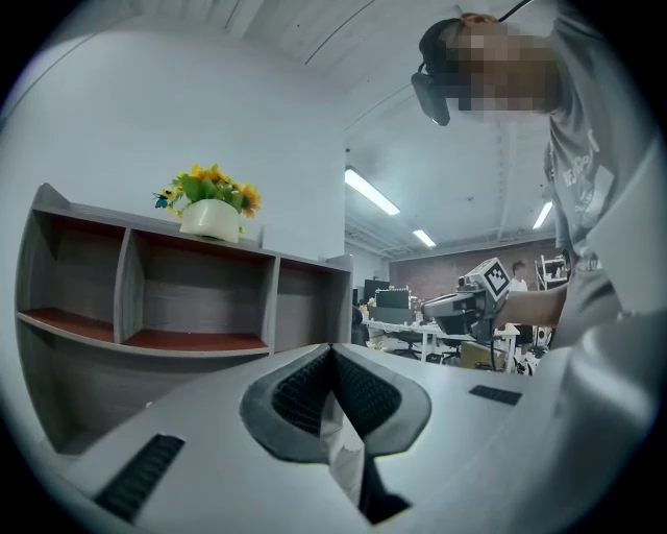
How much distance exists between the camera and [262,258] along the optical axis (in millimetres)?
349

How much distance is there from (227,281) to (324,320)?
1.136ft

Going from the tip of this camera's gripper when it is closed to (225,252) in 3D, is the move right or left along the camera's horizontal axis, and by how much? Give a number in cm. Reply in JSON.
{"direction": "left", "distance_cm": 25.0}

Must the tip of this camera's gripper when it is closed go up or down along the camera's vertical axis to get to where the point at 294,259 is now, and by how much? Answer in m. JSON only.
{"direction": "up", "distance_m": 0.071}

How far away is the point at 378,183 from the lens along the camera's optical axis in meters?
2.221

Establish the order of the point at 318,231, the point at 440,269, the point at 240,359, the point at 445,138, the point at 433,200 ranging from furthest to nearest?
the point at 440,269 > the point at 433,200 > the point at 445,138 > the point at 318,231 > the point at 240,359

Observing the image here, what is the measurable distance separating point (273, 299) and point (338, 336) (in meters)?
0.275

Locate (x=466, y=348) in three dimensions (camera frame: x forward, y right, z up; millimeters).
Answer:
(1689, 1907, -1178)

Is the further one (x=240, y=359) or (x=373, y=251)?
(x=373, y=251)

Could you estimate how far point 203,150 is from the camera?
323mm

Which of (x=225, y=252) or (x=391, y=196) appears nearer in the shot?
(x=225, y=252)

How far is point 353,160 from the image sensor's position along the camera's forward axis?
181.6 cm

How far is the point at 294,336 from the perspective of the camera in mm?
472

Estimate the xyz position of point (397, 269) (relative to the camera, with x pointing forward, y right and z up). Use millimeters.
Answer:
(5151, 2221, -107)

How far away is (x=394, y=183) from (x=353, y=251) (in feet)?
8.525

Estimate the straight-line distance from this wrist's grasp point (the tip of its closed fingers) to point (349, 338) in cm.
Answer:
40.4

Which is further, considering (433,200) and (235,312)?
(433,200)

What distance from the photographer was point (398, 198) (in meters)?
2.560

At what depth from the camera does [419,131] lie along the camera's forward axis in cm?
126.9

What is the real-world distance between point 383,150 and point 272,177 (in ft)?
5.881

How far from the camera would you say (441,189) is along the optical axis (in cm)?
211.9

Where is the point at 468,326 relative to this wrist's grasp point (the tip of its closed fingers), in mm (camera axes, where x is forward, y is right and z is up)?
(150, 280, -75)

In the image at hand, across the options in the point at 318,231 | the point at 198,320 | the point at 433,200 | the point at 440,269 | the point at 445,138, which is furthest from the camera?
the point at 440,269

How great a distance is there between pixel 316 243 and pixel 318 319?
0.901 feet

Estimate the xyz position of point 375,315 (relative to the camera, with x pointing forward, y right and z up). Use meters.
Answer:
(2.614, 0.747, -0.853)

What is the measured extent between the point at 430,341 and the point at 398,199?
9.155 feet

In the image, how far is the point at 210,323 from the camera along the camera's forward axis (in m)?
0.320
